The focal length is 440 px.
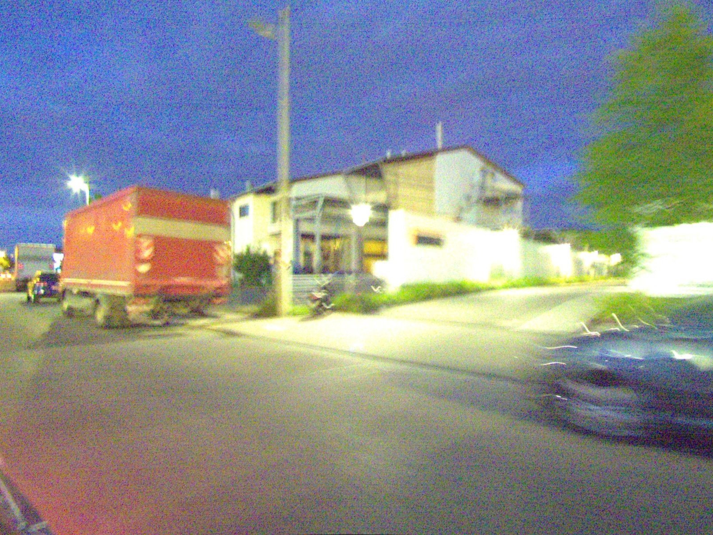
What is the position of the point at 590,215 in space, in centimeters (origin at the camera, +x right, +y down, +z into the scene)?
(703, -153, 1336)

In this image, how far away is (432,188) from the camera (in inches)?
1530

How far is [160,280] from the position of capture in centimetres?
1081

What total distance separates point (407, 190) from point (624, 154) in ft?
80.5

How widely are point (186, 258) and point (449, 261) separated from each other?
47.7 ft

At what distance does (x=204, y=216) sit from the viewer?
11735 millimetres

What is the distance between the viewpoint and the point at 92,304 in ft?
43.1

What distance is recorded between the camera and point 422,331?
11601mm

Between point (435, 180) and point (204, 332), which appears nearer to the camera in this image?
point (204, 332)

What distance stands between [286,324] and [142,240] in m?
4.61

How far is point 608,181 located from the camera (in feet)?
38.5

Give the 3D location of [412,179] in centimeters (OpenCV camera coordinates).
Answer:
(477, -718, 3743)

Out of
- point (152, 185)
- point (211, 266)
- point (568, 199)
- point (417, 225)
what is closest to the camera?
point (152, 185)

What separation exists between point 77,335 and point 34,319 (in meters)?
5.55

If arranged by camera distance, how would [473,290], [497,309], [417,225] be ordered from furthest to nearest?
[473,290]
[417,225]
[497,309]

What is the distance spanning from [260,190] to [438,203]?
1545cm

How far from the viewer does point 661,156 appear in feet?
35.8

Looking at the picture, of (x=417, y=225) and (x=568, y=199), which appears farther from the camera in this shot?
(x=417, y=225)

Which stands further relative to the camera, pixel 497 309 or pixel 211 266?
pixel 497 309

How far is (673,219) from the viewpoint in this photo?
12.6 meters

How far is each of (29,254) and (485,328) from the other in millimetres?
38887

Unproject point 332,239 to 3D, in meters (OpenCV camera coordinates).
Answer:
(-2.37, -2.68, 43.16)

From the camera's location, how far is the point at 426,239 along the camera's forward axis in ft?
67.1
